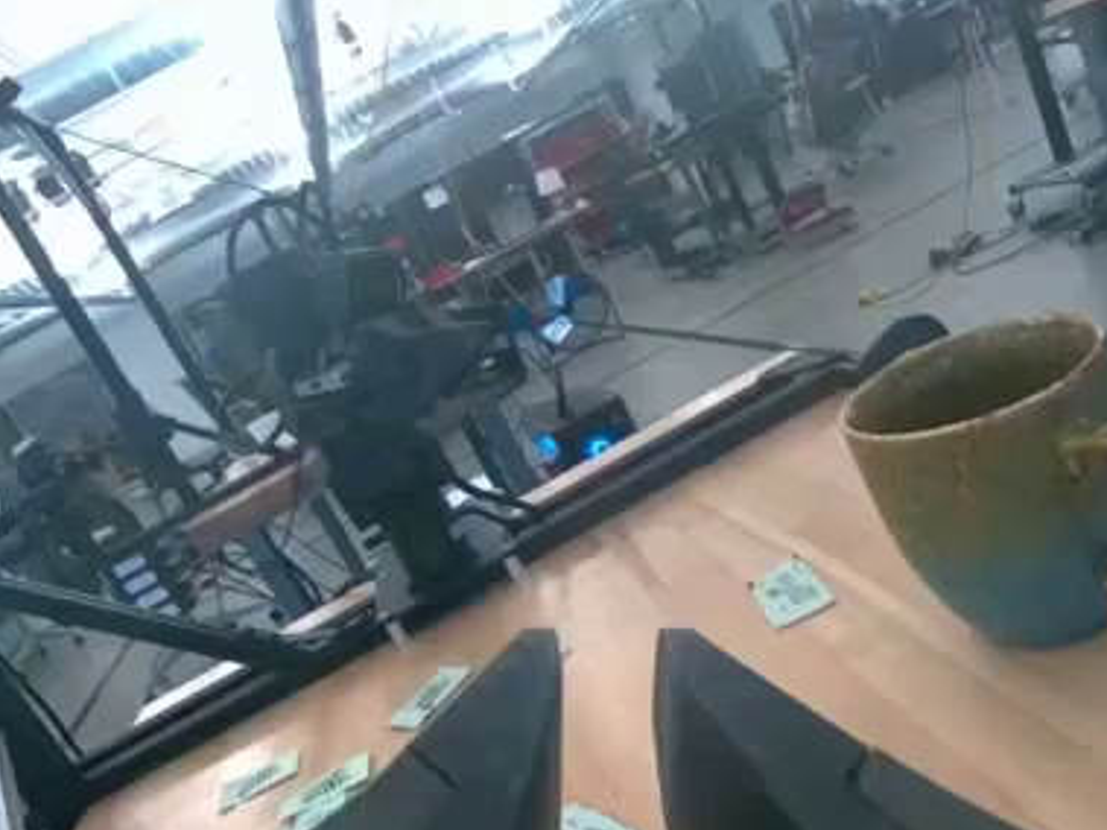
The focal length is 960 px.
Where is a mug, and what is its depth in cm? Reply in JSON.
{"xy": [1009, 454], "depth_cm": 33.4}
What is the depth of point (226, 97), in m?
3.414
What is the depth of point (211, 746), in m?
0.745
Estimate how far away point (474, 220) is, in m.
4.041
